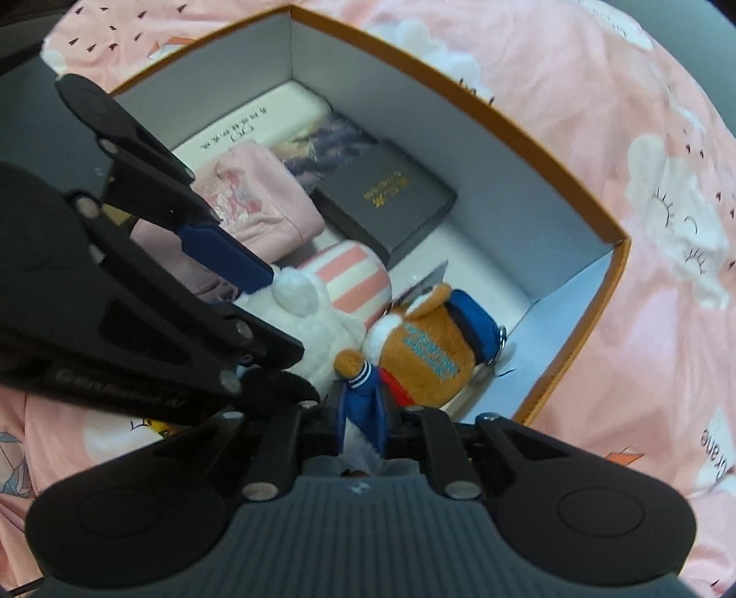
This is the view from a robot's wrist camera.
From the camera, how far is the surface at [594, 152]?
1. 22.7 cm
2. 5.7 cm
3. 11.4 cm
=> 1
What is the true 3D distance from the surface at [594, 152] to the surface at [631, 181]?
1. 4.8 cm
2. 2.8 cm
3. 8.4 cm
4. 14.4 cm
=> 3
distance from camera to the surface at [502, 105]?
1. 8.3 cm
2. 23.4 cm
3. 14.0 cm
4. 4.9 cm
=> 2
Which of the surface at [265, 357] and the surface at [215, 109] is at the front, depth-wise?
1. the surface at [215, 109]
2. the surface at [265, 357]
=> 2
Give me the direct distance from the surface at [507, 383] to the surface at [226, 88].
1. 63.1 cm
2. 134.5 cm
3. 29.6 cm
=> 3
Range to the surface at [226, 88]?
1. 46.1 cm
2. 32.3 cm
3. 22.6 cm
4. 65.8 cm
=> 3
